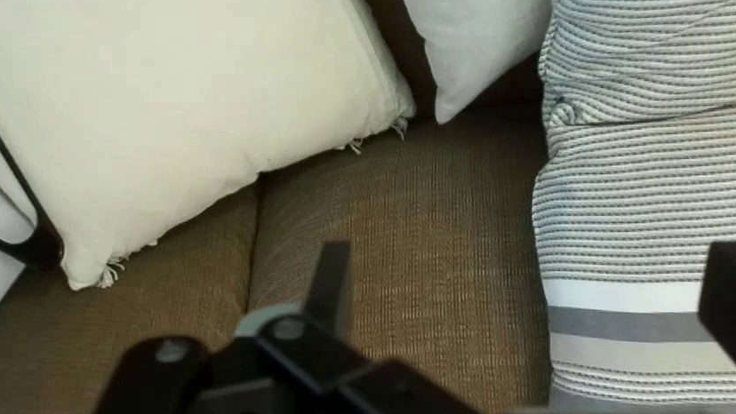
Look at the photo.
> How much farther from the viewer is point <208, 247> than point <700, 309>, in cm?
Approx. 64.7 cm.
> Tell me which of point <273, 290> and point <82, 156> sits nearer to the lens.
Point <82, 156>.
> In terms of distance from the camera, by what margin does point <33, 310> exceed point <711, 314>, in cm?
Approx. 62.0 cm.
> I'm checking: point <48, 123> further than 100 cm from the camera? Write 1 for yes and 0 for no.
0
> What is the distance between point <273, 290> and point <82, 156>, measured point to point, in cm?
Approx. 25.0 cm.
